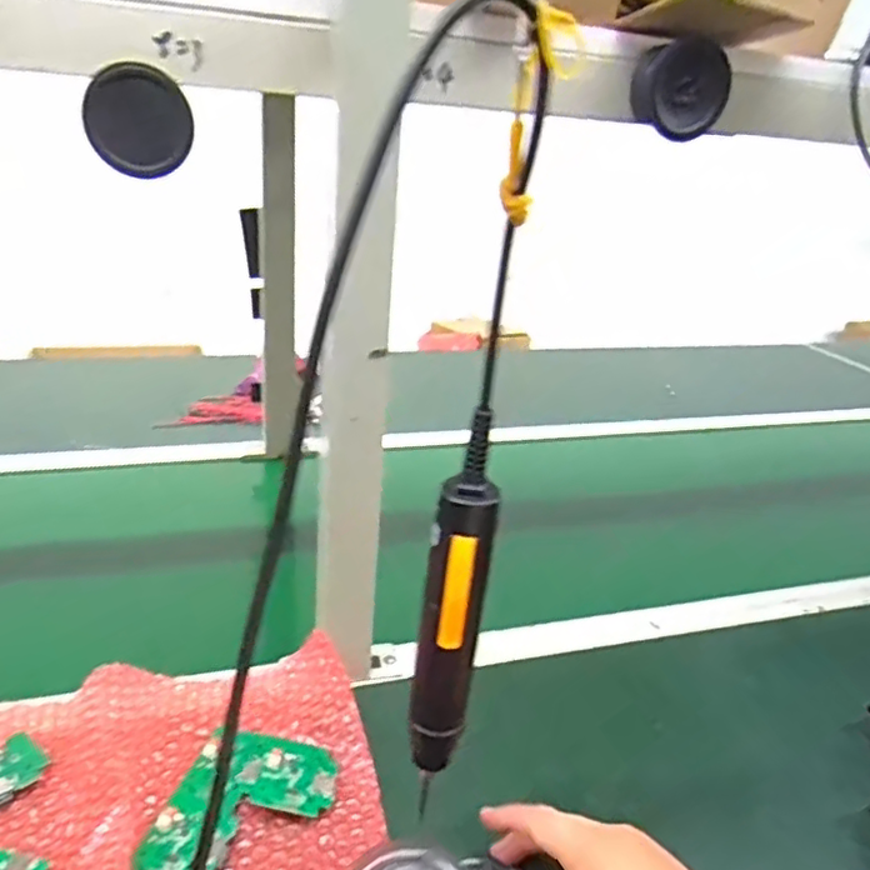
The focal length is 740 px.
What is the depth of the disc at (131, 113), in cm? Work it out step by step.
Opposite edges: (137, 62), (137, 178)
True size ≈ 6.8 cm
Size in pixels = 178 - 62 = 116 px
Distance from the camera = focal length × true size / size in pixels = 740 × 6.8 / 116 = 43.4 cm
